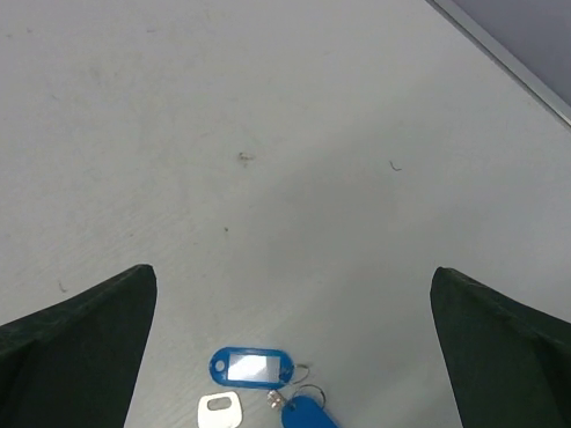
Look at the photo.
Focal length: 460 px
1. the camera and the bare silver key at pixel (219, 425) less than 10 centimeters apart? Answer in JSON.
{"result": false}
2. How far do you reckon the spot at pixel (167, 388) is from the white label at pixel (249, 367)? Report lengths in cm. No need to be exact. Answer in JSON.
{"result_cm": 5}
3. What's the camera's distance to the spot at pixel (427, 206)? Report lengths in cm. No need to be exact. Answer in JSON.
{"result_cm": 29}
